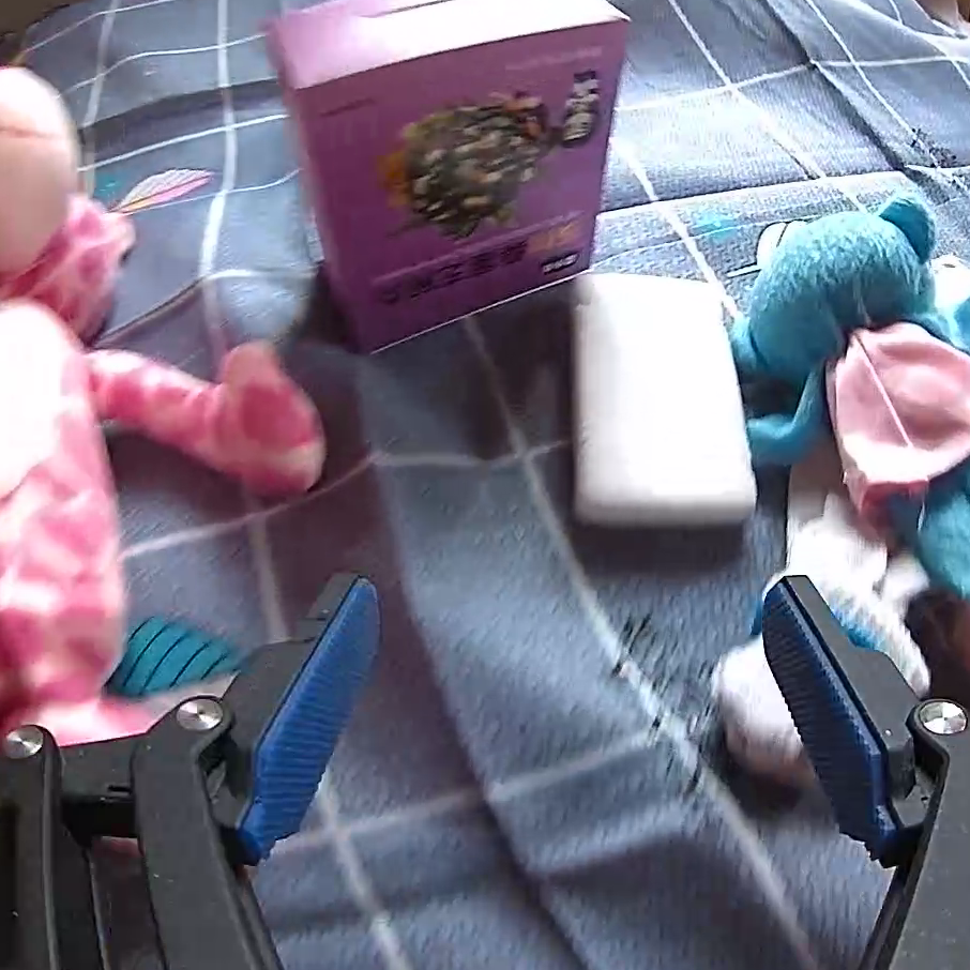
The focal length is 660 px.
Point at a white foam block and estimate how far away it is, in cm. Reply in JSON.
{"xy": [660, 424], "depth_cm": 21.1}
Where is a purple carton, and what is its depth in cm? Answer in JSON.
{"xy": [452, 105], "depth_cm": 17.1}
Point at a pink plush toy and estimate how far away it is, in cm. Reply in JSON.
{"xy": [35, 535], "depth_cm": 12.2}
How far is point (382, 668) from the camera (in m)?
0.17
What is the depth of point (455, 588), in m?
0.18
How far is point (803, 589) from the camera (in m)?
0.10
